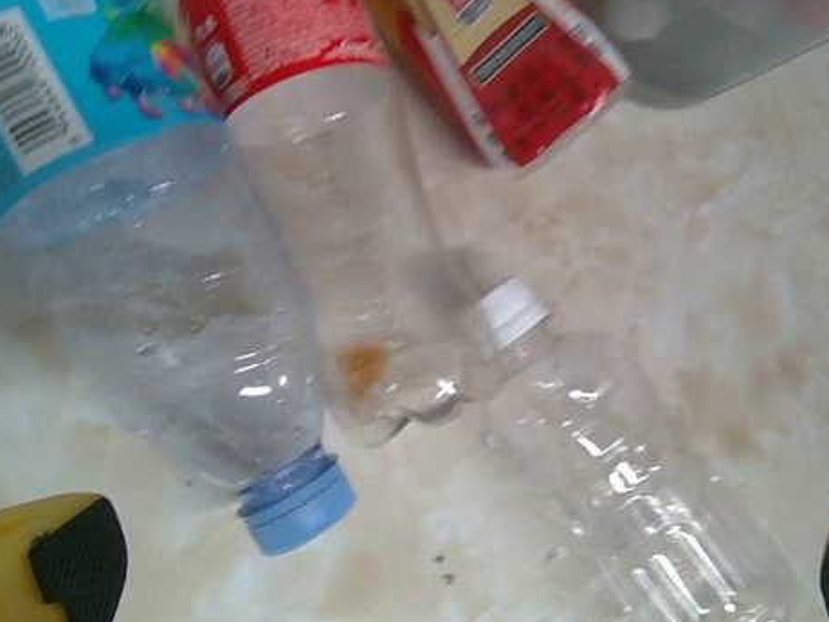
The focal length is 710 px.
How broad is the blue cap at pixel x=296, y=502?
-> 2.1 cm
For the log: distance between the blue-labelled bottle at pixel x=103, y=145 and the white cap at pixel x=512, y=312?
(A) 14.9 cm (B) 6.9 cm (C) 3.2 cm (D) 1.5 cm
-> A
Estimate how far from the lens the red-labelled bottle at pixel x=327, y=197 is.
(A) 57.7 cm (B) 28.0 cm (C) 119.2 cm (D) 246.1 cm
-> B
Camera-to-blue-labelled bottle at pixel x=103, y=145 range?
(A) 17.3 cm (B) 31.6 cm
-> A
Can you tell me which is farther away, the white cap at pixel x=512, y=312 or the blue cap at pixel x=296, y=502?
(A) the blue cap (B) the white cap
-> B
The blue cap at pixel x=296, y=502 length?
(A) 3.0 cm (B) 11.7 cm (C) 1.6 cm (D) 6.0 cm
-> A
